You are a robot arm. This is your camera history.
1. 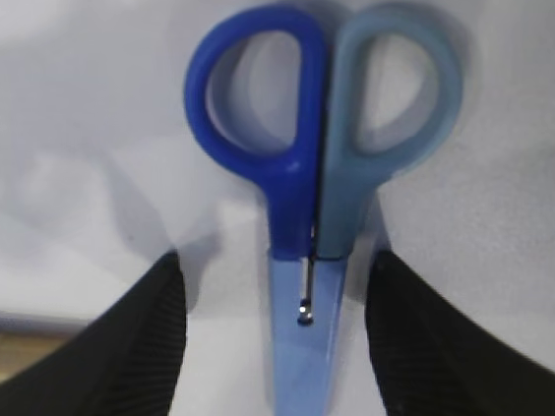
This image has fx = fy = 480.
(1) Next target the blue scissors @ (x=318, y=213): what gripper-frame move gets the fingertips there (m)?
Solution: right by 0.010m, up by 0.020m, back by 0.008m
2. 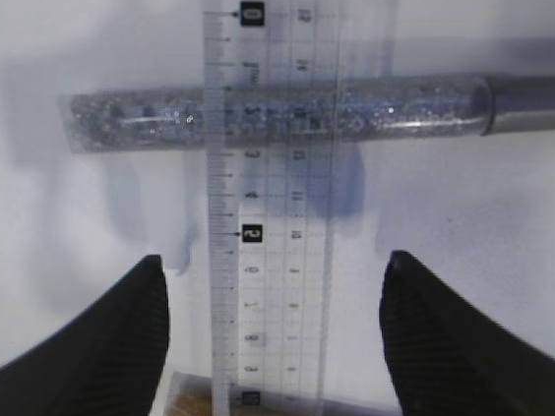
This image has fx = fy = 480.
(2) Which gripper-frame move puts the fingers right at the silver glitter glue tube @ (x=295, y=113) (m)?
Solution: right by 0.005m, up by 0.039m, forward by 0.004m
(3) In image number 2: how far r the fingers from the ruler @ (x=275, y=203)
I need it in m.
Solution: 0.017m
